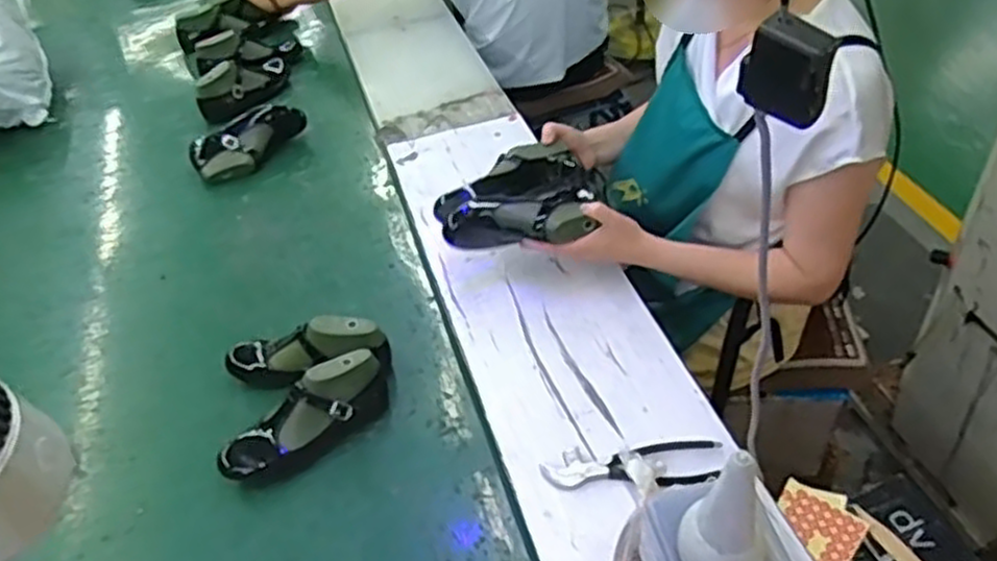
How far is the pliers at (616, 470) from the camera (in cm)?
85.8
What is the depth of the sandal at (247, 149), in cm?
148.3
